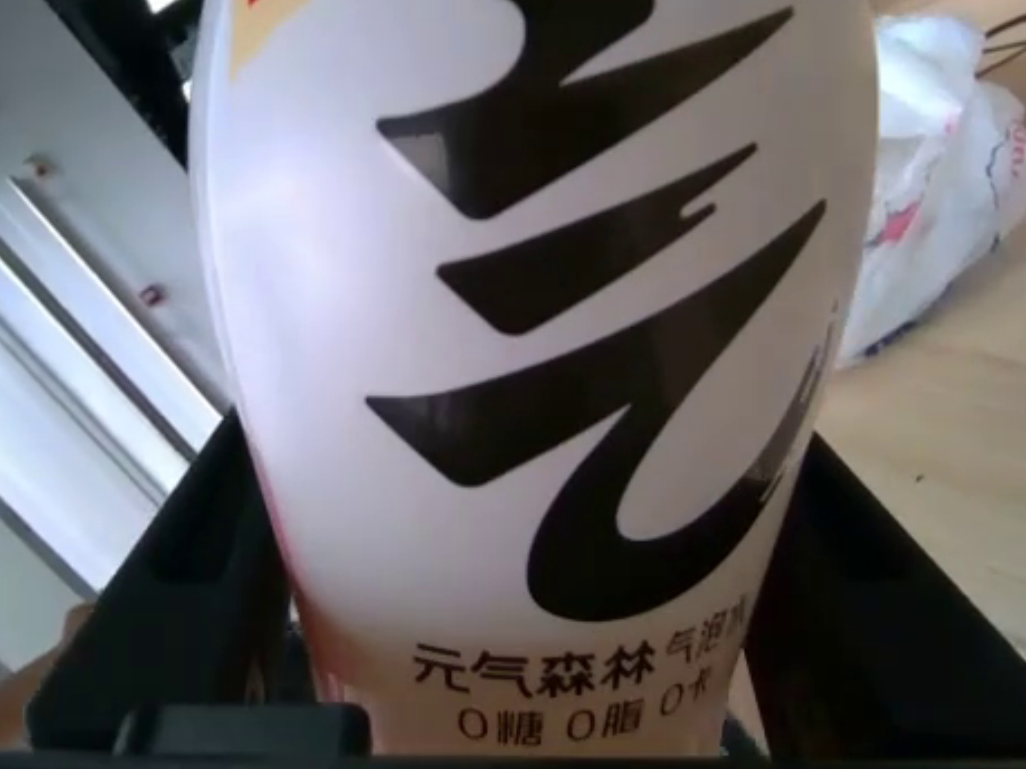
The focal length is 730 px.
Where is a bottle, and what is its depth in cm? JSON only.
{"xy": [533, 177], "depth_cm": 5.5}
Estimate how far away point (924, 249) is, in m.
0.380
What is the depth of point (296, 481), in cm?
7.2
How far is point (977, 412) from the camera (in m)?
0.320
